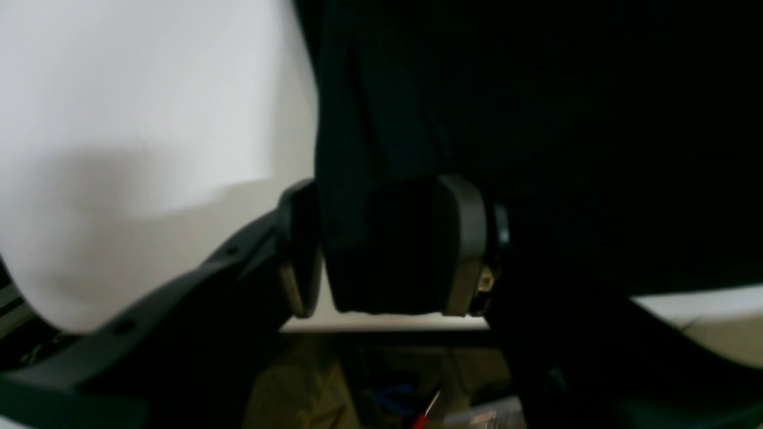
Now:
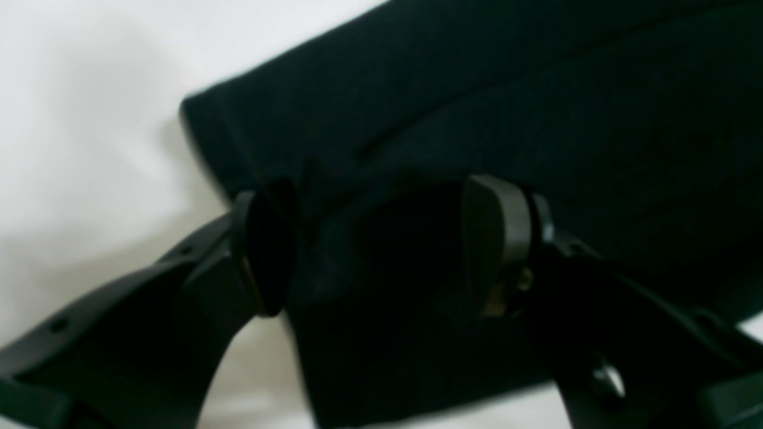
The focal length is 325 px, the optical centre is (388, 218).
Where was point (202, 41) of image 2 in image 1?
out of view
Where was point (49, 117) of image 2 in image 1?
out of view
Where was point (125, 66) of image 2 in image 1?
out of view
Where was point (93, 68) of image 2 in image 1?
out of view
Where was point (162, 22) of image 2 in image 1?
out of view
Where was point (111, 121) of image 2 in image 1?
out of view
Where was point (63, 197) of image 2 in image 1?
out of view
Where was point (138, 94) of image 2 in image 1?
out of view
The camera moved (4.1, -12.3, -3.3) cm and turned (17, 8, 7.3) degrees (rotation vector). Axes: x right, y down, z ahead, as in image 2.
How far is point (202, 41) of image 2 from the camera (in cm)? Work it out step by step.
In image 1: out of view, so can't triangulate
Depth ≈ 13.1 cm
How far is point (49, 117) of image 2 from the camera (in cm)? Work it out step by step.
In image 1: out of view, so can't triangulate
Depth ≈ 14.6 cm
